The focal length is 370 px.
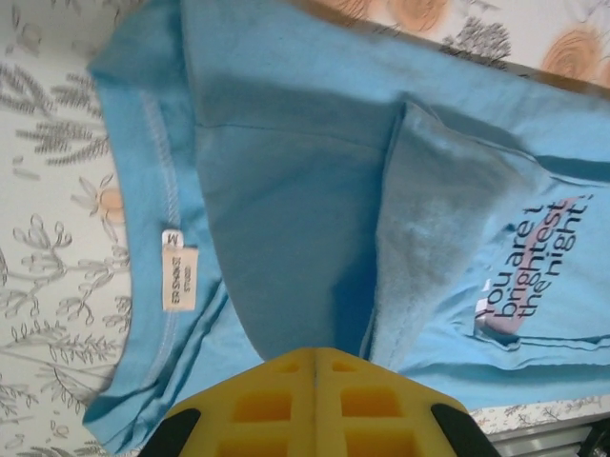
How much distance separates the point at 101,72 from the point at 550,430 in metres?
0.493

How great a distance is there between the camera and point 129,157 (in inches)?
6.34

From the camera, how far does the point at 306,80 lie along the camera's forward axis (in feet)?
0.549

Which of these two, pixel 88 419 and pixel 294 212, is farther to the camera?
pixel 88 419

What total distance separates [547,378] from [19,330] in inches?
15.34

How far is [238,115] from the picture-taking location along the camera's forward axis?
0.163 metres

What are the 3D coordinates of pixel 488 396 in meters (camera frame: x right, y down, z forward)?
(0.150, 0.139, 0.306)

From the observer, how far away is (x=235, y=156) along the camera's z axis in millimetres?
168

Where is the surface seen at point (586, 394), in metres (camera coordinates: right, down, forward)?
(0.275, 0.164, 0.363)

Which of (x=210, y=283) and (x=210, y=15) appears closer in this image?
(x=210, y=15)

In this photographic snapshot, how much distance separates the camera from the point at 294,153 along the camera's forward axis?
178mm

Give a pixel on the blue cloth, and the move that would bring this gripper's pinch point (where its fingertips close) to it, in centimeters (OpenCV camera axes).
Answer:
[285,238], offset (-1.3, -3.0, 8.3)

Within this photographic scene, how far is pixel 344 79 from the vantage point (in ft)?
0.564

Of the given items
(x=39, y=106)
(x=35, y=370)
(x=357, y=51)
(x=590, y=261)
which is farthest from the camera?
(x=590, y=261)

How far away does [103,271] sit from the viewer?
0.178 m

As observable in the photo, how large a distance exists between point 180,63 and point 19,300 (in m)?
0.133

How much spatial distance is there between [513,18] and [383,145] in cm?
9.2

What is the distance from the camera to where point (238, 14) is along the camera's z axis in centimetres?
14.8
